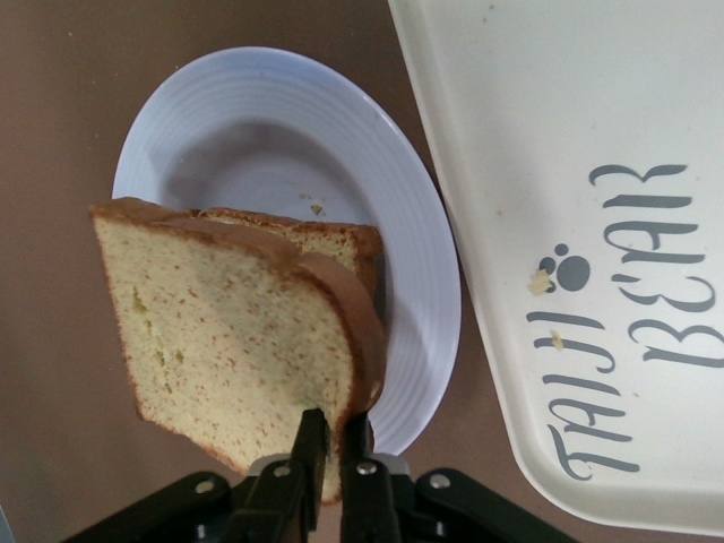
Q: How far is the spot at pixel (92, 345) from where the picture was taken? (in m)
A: ~0.366 metres
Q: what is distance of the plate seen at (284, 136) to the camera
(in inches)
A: ~8.2 inches
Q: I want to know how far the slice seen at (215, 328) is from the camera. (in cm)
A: ~17.0 centimetres
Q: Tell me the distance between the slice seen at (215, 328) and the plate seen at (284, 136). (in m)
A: ~0.096 metres
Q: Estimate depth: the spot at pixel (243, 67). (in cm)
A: ~19.7 centimetres
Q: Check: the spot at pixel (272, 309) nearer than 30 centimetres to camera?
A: yes
